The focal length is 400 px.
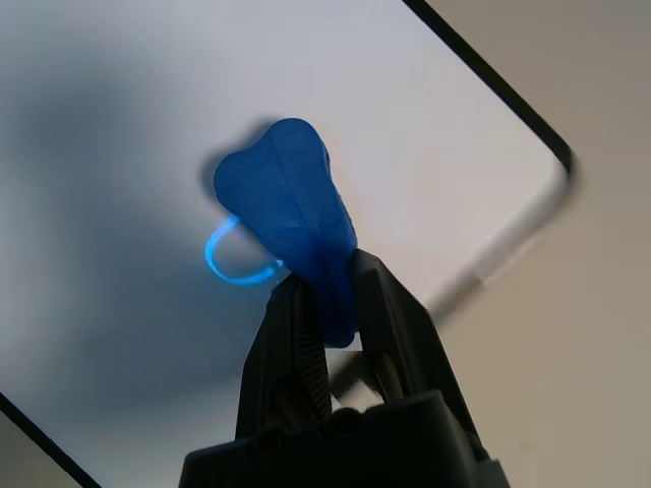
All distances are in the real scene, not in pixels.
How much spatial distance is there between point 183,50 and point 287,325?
0.356 ft

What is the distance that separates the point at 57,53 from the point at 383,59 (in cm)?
11.9

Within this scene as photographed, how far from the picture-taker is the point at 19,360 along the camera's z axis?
0.166m

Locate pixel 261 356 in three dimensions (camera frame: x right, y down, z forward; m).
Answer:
(-0.014, 0.027, 0.097)

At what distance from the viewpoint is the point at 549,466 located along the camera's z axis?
18.5 cm

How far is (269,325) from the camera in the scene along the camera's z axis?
10.7 cm

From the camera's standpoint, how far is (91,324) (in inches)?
6.47

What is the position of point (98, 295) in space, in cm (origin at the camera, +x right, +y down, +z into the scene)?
(-9.0, 2.1, 16.2)

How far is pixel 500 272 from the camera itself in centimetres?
16.5

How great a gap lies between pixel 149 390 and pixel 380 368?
0.126 metres

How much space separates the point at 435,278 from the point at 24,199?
0.166m

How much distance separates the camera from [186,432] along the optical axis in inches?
6.90

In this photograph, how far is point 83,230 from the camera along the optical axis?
0.157 m

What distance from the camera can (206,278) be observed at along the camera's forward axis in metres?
0.161

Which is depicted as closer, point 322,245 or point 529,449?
point 322,245

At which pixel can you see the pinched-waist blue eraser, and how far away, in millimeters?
[289, 194], 132 millimeters
